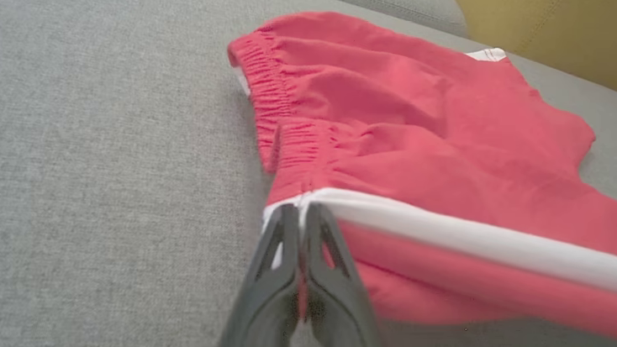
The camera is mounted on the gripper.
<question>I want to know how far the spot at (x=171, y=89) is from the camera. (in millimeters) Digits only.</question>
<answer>227</answer>
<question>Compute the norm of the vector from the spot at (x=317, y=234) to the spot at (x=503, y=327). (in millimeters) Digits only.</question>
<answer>157</answer>
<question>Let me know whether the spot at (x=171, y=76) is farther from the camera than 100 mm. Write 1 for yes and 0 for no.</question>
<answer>1</answer>
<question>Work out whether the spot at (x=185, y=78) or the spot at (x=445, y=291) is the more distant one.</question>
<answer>spot at (x=185, y=78)</answer>
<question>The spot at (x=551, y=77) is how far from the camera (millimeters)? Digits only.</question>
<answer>487</answer>
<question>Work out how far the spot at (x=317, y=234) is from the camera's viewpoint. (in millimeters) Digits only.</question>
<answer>93</answer>
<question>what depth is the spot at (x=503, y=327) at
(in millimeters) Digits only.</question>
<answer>202</answer>
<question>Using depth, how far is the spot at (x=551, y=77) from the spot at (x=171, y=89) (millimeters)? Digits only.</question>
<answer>452</answer>
